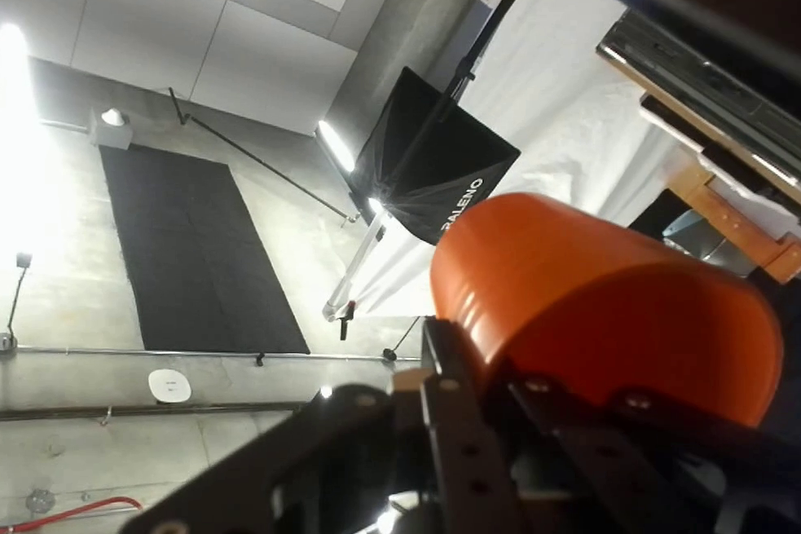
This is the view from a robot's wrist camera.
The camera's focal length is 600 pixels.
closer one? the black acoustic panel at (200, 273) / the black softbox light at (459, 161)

The black softbox light is nearer the lens.

